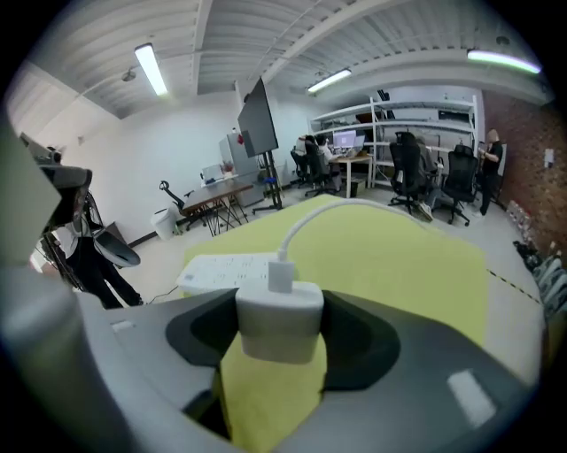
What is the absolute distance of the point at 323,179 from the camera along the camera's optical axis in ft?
7.686

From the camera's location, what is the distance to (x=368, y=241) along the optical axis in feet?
0.879

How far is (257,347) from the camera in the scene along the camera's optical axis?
0.233 feet

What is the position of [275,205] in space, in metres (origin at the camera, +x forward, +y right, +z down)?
(2.204, -0.114, -0.321)

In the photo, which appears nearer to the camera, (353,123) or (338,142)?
(338,142)

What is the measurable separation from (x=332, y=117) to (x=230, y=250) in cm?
421.7

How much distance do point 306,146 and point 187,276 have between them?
7.840 feet

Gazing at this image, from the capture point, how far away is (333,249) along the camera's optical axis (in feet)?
0.894

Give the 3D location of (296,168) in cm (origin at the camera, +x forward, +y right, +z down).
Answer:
(359.7, 38.2, -159.7)

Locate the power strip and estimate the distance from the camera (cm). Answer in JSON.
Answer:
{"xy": [226, 268], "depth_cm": 22.4}

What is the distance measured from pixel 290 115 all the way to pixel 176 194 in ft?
11.013

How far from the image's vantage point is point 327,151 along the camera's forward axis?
207.4 cm

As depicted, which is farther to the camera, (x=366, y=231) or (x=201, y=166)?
(x=201, y=166)

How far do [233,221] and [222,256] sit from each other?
2.149 meters

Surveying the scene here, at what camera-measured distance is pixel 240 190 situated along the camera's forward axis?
3.441 ft

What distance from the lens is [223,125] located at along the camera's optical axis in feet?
7.689

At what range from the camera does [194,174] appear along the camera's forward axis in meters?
2.429

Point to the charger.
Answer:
(279, 318)

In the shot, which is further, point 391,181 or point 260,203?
point 260,203
